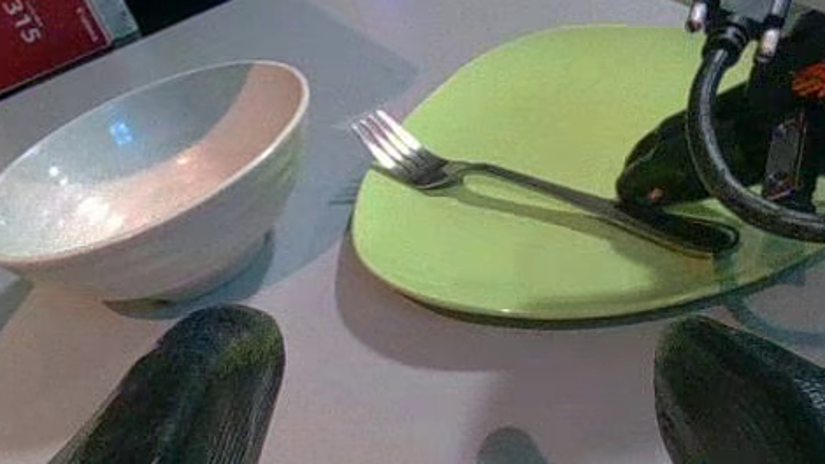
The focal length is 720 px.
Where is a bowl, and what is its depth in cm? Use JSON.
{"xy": [146, 201], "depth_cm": 36.4}
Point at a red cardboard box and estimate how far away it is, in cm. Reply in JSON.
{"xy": [18, 21], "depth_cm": 69.4}
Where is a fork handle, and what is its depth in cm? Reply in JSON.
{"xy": [701, 238], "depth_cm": 25.5}
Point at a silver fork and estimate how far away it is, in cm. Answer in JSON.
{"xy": [399, 153], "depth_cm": 34.7}
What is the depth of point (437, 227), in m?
0.307
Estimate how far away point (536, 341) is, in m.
0.251
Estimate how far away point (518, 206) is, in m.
0.306
